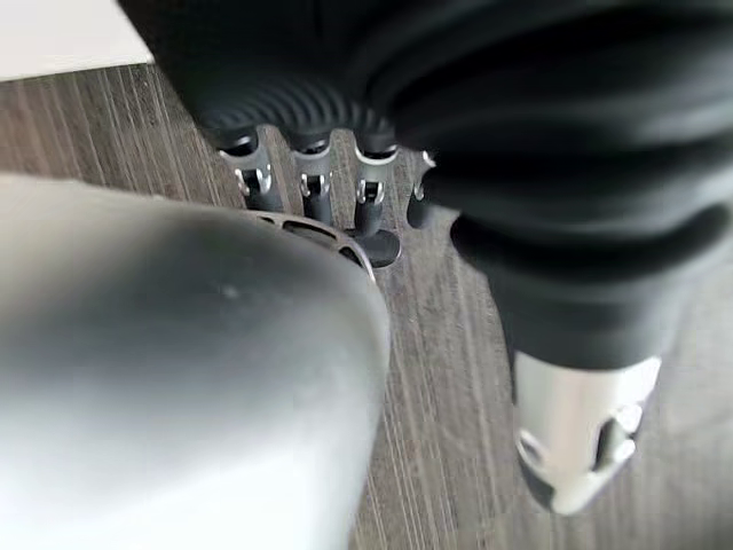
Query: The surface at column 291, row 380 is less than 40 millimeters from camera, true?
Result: no
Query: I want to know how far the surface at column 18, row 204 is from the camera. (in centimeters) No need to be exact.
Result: 12 centimeters
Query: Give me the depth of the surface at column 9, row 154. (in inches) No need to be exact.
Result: 20 inches
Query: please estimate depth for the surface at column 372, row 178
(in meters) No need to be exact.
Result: 0.19 meters
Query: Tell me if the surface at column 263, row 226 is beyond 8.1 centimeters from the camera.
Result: yes
